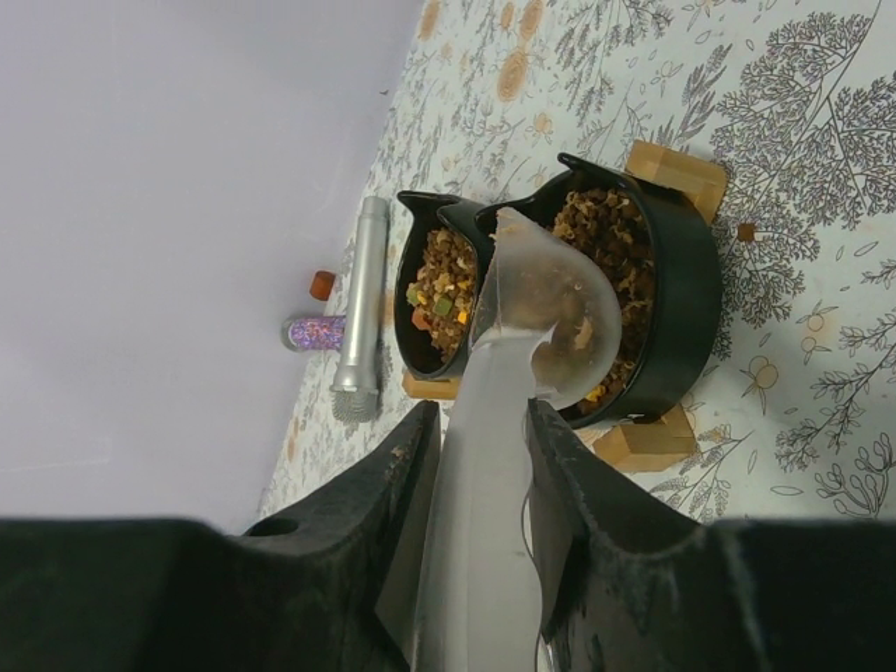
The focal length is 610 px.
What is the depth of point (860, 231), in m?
0.230
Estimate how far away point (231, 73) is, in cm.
61.8
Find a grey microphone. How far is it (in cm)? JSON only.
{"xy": [354, 381], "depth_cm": 60.0}
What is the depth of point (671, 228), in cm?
25.1
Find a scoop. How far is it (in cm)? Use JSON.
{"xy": [548, 308], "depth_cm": 19.2}
